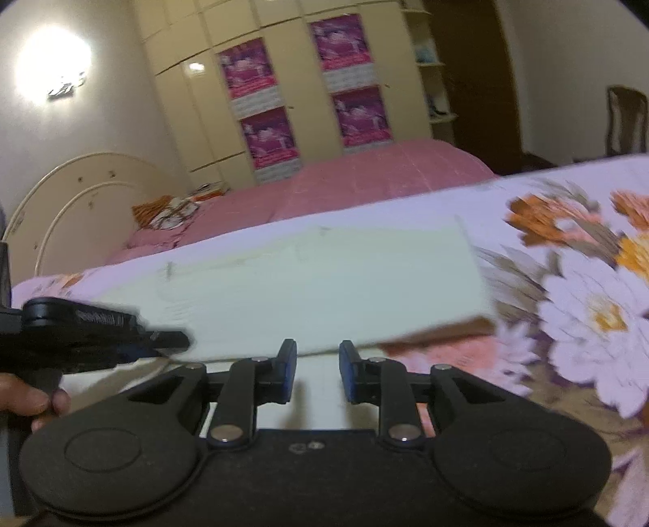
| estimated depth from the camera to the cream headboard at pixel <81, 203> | 119.1 cm |
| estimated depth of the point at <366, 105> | 209.1 cm |
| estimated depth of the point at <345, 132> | 222.8 cm |
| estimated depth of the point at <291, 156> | 235.0 cm |
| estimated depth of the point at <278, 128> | 221.7 cm |
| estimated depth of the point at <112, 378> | 21.9 cm |
